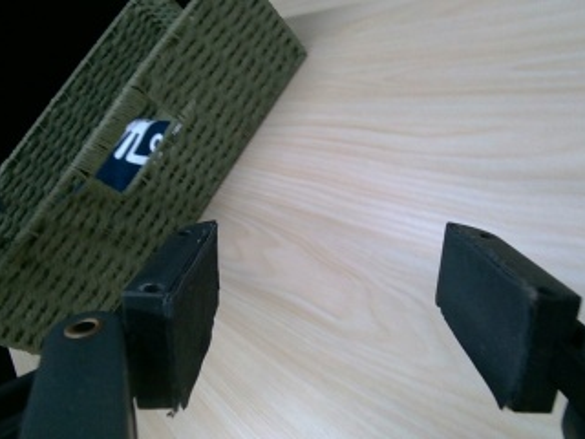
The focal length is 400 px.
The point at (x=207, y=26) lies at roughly 35.2 cm from the camera.
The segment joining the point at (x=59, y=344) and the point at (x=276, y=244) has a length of 24.6 cm.
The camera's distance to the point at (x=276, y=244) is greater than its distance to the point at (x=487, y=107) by 5.3 cm.
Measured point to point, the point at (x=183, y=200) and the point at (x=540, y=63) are 29.7 cm apart.
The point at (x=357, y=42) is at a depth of 37.9 cm.
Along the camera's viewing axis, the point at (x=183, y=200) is 37.3 cm out.
